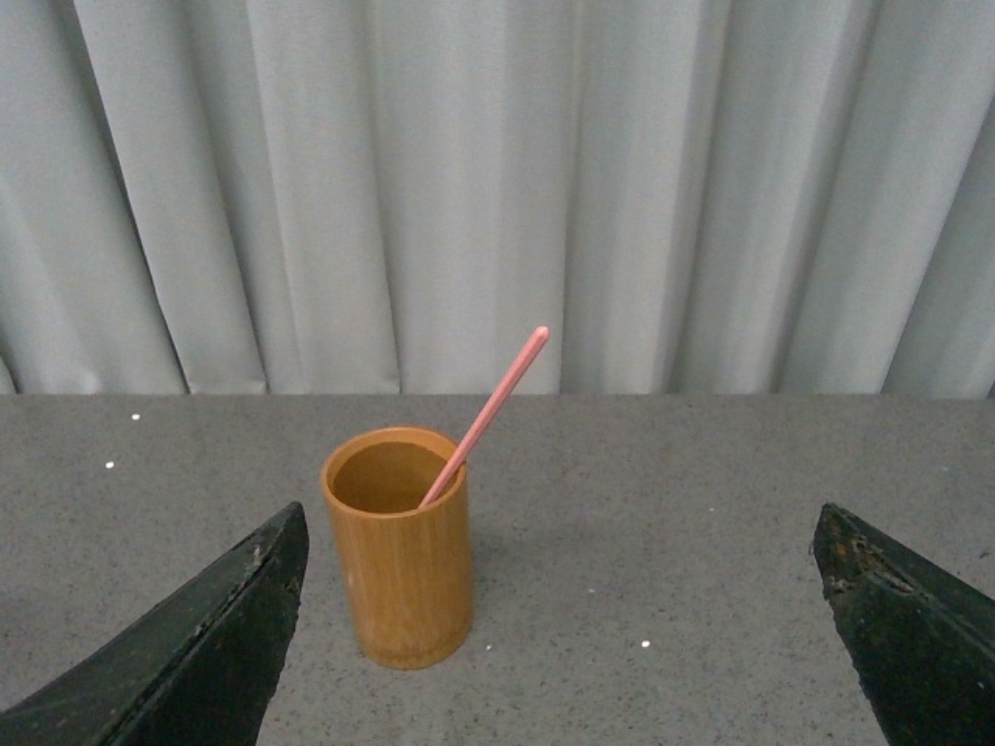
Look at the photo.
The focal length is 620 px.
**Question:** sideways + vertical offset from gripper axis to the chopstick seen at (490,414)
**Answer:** 13 mm left / 112 mm down

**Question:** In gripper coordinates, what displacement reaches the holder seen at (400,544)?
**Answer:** 60 mm left / 168 mm down / 163 mm forward

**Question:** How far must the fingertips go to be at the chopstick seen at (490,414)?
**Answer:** about 232 mm

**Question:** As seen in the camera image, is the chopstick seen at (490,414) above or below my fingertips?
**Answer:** above

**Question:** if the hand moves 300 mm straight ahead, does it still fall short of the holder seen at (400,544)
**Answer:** no

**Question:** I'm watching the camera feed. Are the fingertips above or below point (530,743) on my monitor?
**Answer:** above

